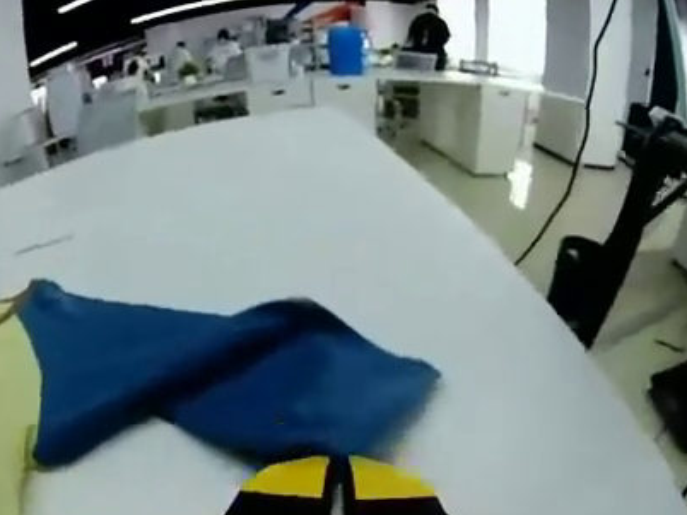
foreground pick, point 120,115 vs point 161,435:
point 161,435
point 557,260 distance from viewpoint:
1.25 metres
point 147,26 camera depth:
4.82 metres
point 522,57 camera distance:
4.02 metres
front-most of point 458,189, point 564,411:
point 564,411
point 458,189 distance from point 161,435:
2.54 metres
